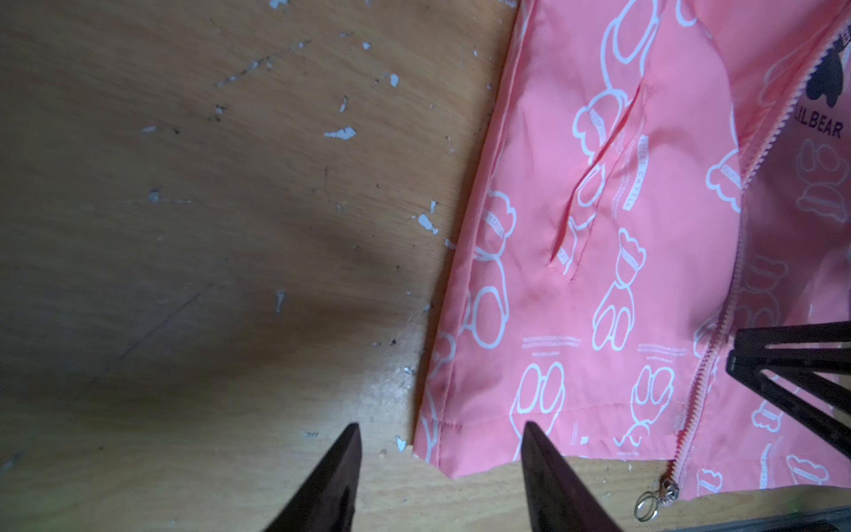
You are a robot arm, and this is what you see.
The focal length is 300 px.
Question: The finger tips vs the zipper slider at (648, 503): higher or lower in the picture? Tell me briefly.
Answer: In the picture, the finger tips appear higher than the zipper slider at (648, 503).

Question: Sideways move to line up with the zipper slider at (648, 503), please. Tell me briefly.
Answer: 16.3 centimeters right, approximately.

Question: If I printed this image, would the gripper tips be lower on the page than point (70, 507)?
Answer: No.

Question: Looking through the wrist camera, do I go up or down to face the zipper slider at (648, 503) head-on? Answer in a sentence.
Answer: Move the hand down.

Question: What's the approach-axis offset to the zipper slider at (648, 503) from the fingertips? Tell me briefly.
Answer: 5.9 centimeters in the pointing direction.

